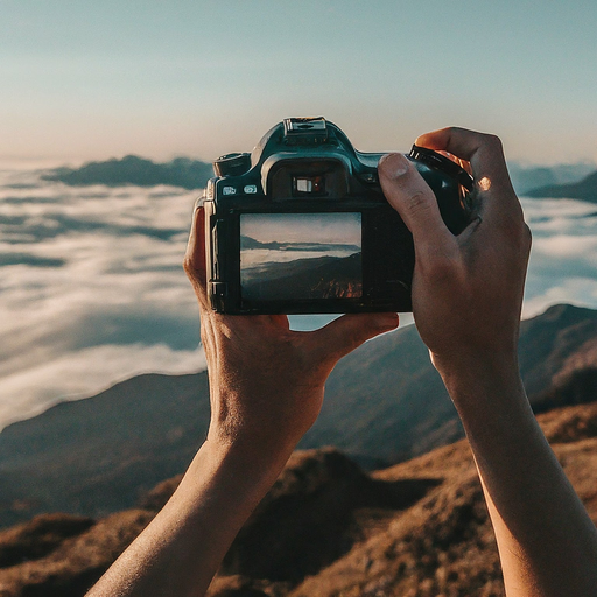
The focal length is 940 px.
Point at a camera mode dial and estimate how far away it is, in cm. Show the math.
Location: (232, 164)
Edge pixels: (213, 168), (250, 161)
Span in pixels = sqrt((250 - 213)**2 + (168 - 161)**2) = 38 px
Real span ~ 2.0 cm
Distance from the camera = focal length * real span / span in pixels = 940 * 2.0 / 38 = 49.5 cm
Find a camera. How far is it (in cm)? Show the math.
Location: (315, 225)
Edge pixels: (205, 241), (469, 202)
Span in pixels = sqrt((469 - 205)**2 + (241 - 202)**2) = 267 px
Real span ~ 13.4 cm
Distance from the camera = focal length * real span / span in pixels = 940 * 13.4 / 267 = 47.2 cm
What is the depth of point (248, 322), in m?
0.481
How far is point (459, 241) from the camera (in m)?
0.425
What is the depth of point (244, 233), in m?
0.470
